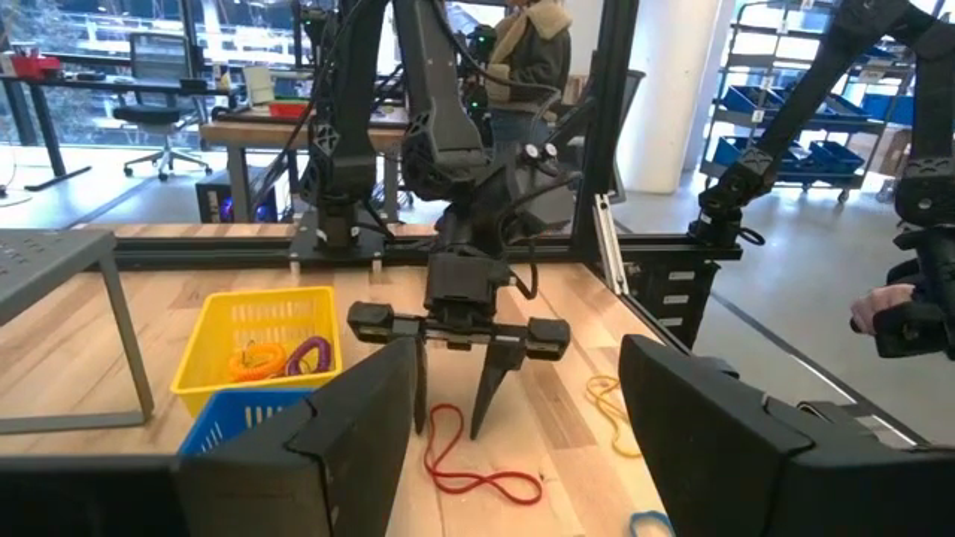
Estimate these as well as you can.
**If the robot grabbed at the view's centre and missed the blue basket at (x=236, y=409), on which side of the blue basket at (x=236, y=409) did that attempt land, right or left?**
Right.

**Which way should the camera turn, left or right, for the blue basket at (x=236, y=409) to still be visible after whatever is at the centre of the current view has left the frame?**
Left.

